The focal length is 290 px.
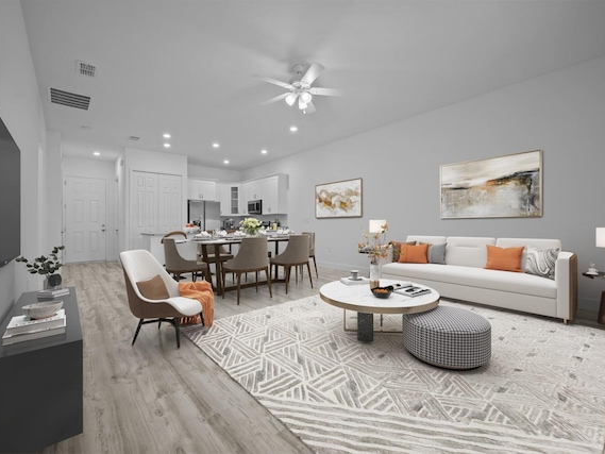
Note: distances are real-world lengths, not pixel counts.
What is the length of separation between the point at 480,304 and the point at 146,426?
12.3ft

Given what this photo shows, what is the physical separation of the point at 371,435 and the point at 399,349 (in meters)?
1.07

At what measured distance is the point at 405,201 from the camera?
536 centimetres

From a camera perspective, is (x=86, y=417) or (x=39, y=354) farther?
(x=86, y=417)

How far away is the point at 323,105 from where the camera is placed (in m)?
4.69

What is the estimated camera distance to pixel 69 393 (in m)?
1.38

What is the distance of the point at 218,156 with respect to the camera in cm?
809

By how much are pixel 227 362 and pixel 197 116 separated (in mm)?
4318

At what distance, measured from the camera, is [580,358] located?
2.22 meters

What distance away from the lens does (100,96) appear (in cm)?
424

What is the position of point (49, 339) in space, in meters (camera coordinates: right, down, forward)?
(-1.23, 0.55, 1.42)

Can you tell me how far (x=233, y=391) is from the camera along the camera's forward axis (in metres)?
1.87

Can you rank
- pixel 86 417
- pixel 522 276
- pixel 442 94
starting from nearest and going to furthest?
pixel 86 417, pixel 522 276, pixel 442 94

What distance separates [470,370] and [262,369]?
1512mm

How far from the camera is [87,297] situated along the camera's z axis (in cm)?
422

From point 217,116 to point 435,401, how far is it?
5.09 metres

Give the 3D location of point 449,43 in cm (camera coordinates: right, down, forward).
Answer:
(156, -196, 303)

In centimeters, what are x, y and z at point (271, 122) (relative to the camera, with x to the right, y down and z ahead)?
(-58, -198, 548)

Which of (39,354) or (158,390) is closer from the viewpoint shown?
(39,354)

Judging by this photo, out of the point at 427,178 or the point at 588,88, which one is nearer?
the point at 588,88

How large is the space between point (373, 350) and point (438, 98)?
3.92 m

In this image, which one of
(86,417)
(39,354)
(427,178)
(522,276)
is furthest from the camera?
(427,178)

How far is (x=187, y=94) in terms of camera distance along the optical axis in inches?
166
